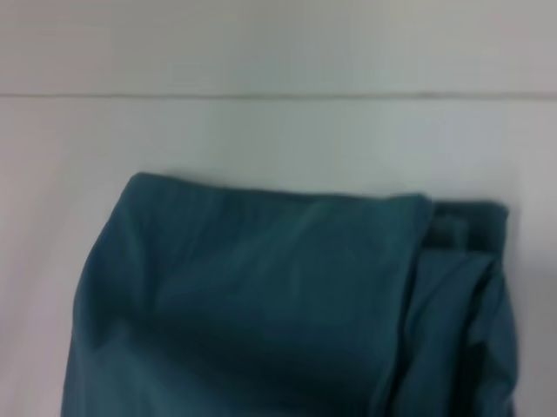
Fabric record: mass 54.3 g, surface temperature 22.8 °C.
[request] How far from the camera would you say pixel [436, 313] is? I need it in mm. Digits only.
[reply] 295
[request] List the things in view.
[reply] Folded teal fabric, white surface with a thin line
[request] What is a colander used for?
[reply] Draining water from food
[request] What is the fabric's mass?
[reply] The fabric's mass is 54.3 g.
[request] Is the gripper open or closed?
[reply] The gripper can't be seen in this photo, so I can't tell.
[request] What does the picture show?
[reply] A blurry close view of a folded, dark teal piece of fabric against a plain white surface with a thin grey line across it.
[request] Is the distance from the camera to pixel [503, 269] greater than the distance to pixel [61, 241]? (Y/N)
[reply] N
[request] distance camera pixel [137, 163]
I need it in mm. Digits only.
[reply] 441
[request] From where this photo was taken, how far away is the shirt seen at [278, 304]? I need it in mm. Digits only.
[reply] 336
